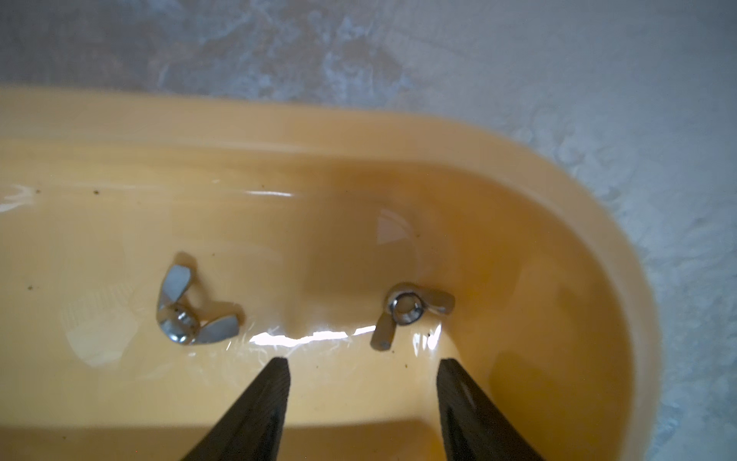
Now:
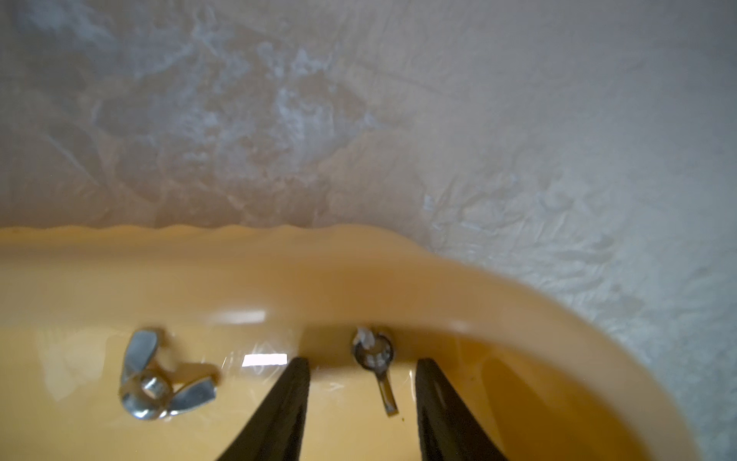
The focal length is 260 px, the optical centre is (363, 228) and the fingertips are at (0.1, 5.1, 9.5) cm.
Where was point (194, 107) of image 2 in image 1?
[250, 70]
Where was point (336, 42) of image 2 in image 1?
[377, 10]
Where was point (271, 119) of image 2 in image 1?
[318, 80]
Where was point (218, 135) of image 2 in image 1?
[271, 95]
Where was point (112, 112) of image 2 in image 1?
[177, 74]
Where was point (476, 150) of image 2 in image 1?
[498, 108]
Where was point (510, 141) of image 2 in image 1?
[528, 101]
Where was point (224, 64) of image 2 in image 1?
[278, 30]
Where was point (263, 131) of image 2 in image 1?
[311, 92]
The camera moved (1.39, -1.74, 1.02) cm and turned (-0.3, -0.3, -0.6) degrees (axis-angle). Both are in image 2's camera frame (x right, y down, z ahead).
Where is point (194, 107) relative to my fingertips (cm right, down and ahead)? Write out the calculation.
Same point in image 1: (250, 70)
Lens distortion: small
Corrected for the turn = (250, 70) rotated by (0.3, 0.3, 0.6) degrees = (253, 67)
Disparity in x = 253 - 194 = 59 px
Pixels from centre = 253 - 363 = -110 px
Depth = (focal length * move right - pixels from centre * move ahead) / disparity = (260 * 1.39 - (-110) * 1.02) / 59 = (361.4 - (-112.2)) / 59 = 473.6 / 59 = 8.0 cm
Right of the camera ~ -5.2 cm
Down from the camera ~ -3.5 cm
From the fingertips = (right, down, depth) - fingertips = (-5.2, -3.5, 8.0) - (0.1, 5.1, 9.5) = (-5.3, -8.6, -1.5) cm
Is that point where the fingertips would close? no
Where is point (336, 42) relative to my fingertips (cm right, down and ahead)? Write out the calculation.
Same point in image 1: (377, 10)
Lens distortion: small
Corrected for the turn = (377, 10) rotated by (0.3, 0.3, 0.6) degrees = (381, 8)
Disparity in x = 381 - 336 = 45 px
Pixels from centre = 381 - 363 = 18 px
Depth = (focal length * move right - pixels from centre * move ahead) / disparity = (260 * 1.39 - 18 * 1.02) / 45 = (361.4 - 18.36) / 45 = 343.04 / 45 = 7.6 cm
Right of the camera ~ -0.8 cm
Down from the camera ~ -5.1 cm
From the fingertips = (right, down, depth) - fingertips = (-0.8, -5.1, 7.6) - (0.1, 5.1, 9.5) = (-0.9, -10.2, -1.9) cm
Is that point where the fingertips would close? no
